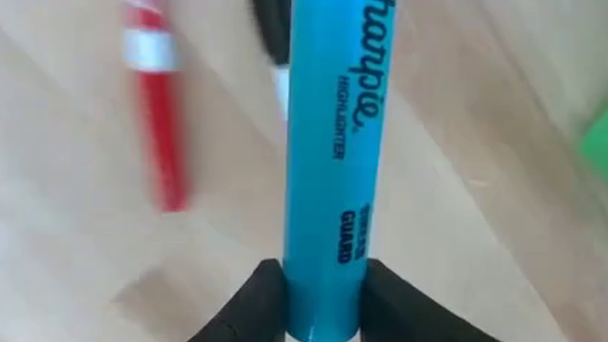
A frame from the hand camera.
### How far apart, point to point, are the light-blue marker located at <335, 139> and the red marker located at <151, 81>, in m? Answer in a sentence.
The distance separating the light-blue marker located at <335, 139> and the red marker located at <151, 81> is roughly 0.085 metres.

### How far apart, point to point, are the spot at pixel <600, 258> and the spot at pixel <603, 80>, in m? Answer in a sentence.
The distance separating the spot at pixel <600, 258> and the spot at pixel <603, 80> is roughly 0.066 metres.

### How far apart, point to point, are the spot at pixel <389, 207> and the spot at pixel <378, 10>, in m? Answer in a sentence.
The distance separating the spot at pixel <389, 207> and the spot at pixel <378, 10> is roughly 0.095 metres.

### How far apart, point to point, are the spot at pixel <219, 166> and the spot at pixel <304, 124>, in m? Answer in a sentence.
The distance separating the spot at pixel <219, 166> and the spot at pixel <304, 124> is roughly 0.076 metres.

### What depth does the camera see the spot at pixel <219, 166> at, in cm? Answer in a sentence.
The spot at pixel <219, 166> sits 15.5 centimetres from the camera.

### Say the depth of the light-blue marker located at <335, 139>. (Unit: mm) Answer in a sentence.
The estimated depth of the light-blue marker located at <335, 139> from the camera is 83 millimetres.

